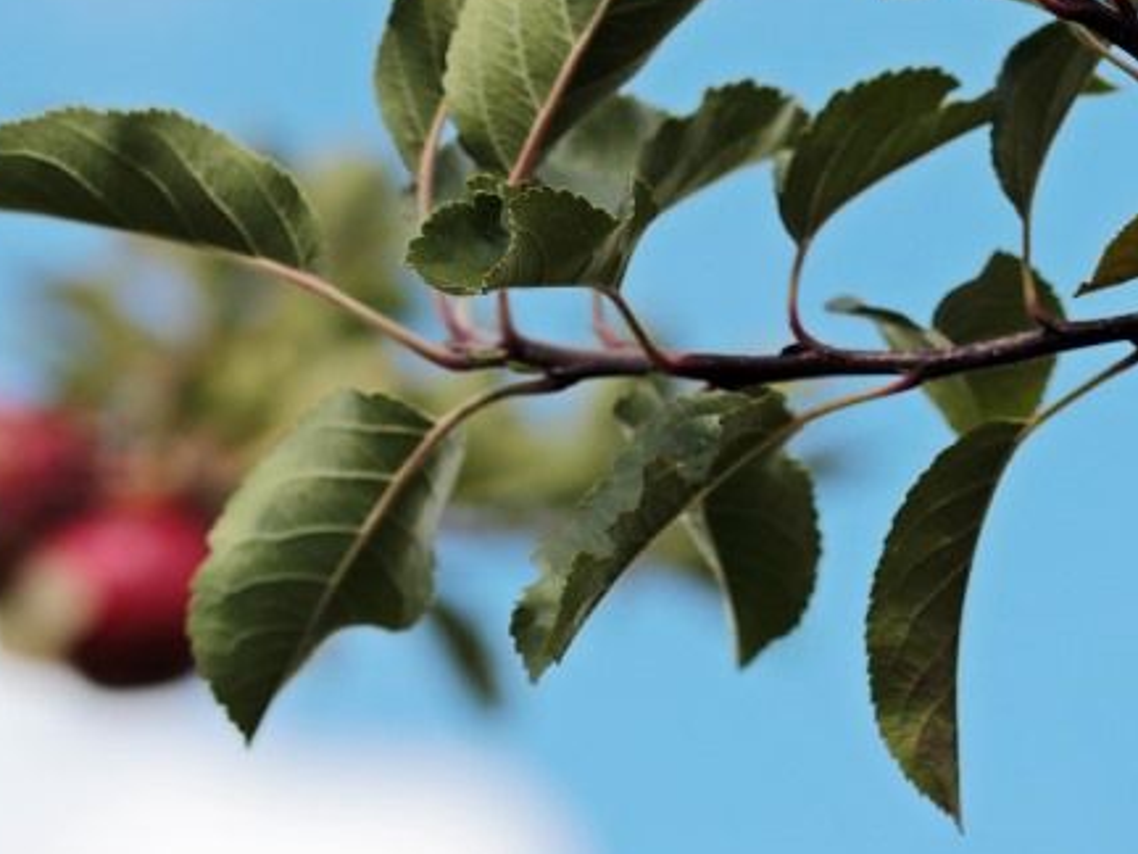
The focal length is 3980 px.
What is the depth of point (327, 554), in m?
0.727
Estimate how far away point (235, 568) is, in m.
0.718
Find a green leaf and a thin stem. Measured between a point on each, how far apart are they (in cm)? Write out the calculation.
Green leaf: at (931, 607), depth ≈ 69.6 cm
Thin stem: at (370, 314), depth ≈ 72.3 cm
Gap in the image plane ≈ 11.4 cm
Depth gap = 72.3 - 69.6 = 2.7 cm
Distance = sqrt(gap in the image plane^2 + depth gap^2) = sqrt(11.4^2 + 2.7^2) = 11.7 cm
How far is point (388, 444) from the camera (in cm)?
73.0
